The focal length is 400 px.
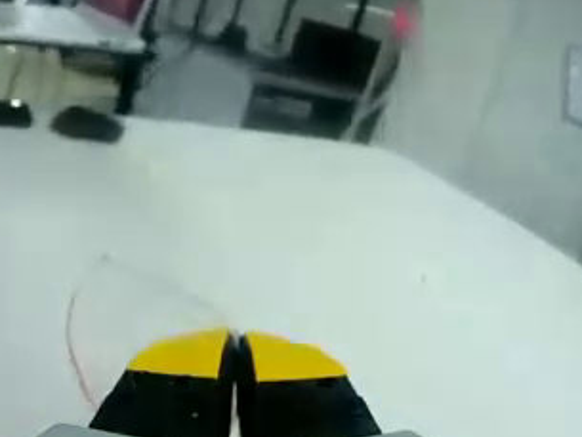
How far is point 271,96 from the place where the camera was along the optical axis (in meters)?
2.238

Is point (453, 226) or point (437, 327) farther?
point (453, 226)

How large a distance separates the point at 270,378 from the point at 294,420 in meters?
0.016

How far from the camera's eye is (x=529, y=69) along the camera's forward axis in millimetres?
2202

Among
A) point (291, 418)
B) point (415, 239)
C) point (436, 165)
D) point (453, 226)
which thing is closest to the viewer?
point (291, 418)

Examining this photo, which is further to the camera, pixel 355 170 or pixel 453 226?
pixel 355 170

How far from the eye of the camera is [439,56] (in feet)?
7.999

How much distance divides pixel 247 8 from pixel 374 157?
150.82 inches

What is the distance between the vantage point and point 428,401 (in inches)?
11.53

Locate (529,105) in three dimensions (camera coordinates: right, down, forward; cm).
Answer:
(158.4, -63.8, 224.2)

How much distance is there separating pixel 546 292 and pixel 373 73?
237.3cm

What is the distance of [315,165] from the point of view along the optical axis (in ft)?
2.546

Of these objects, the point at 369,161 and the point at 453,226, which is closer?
the point at 453,226

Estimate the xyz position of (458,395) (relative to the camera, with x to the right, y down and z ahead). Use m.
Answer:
(0.149, 0.158, 0.308)

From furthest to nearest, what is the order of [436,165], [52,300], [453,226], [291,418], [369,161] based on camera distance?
[436,165] → [369,161] → [453,226] → [52,300] → [291,418]

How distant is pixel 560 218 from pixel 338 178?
2157mm

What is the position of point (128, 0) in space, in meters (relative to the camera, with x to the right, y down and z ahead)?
(-0.239, -0.325, 0.509)

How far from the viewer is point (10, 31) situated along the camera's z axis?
0.381m

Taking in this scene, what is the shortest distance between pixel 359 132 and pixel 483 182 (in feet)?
3.143

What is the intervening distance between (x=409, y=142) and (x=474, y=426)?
256.3cm

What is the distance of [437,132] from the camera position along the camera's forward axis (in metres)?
2.531

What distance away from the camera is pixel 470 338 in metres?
0.395

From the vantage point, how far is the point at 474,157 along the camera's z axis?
2465 mm
